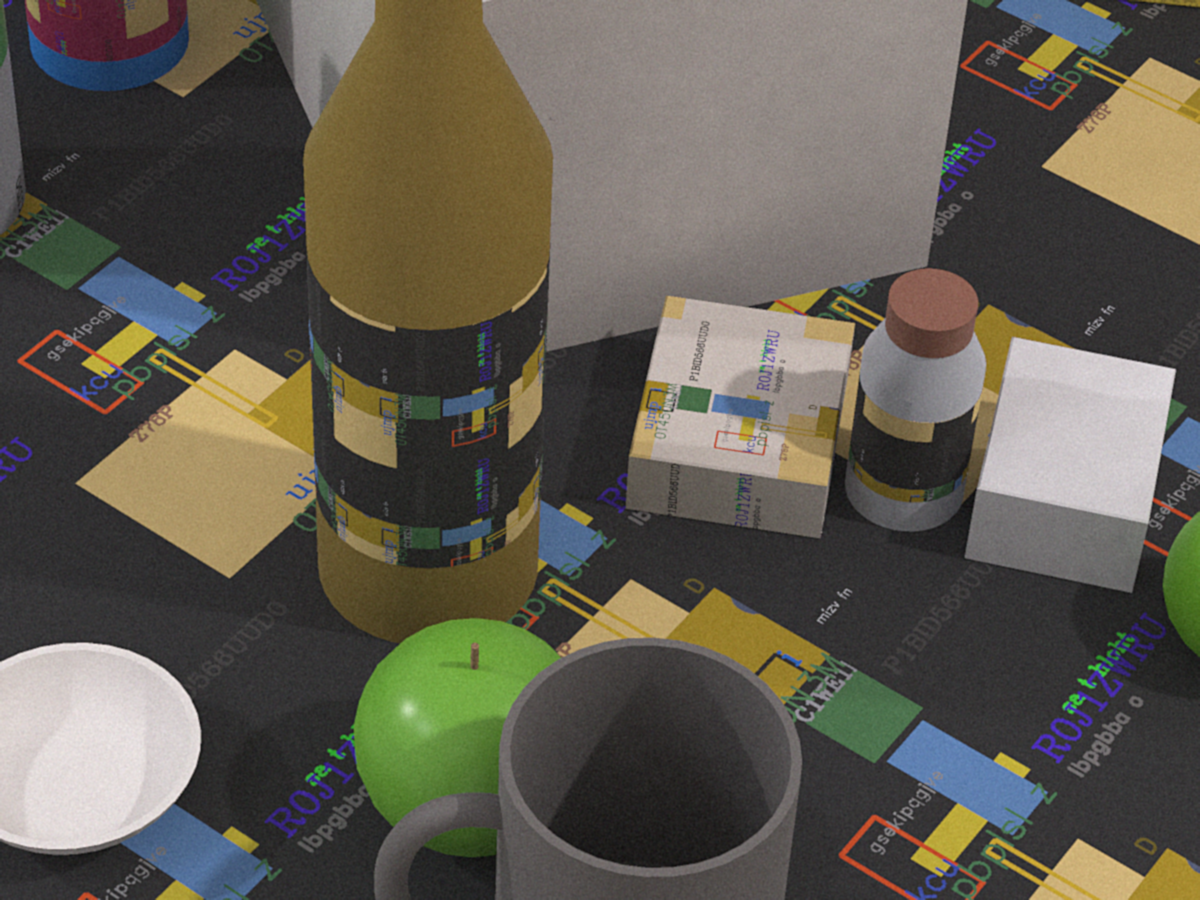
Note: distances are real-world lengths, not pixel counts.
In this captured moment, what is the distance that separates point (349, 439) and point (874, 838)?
213 millimetres

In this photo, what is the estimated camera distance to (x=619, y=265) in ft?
3.91

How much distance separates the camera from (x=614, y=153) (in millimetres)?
1150

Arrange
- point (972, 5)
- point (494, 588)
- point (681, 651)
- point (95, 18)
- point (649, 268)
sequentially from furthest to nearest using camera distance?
point (972, 5)
point (95, 18)
point (649, 268)
point (494, 588)
point (681, 651)

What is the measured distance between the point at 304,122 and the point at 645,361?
0.604 ft

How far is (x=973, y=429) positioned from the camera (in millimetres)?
1135

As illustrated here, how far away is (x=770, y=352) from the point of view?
3.851ft

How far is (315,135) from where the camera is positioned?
994 millimetres

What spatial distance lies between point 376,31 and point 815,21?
228mm

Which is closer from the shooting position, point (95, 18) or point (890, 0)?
point (890, 0)

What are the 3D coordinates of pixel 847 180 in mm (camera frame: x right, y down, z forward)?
(90, -98, 1201)

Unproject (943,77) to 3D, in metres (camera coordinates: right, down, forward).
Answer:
(0.123, -0.134, 1.180)

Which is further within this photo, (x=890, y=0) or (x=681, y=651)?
(x=890, y=0)

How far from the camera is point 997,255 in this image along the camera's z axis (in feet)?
4.12

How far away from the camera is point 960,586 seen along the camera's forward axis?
3.737 feet

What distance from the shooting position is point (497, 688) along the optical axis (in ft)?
3.32

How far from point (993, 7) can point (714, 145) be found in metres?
0.24

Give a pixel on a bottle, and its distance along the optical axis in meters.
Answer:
(917, 404), 1.110 meters
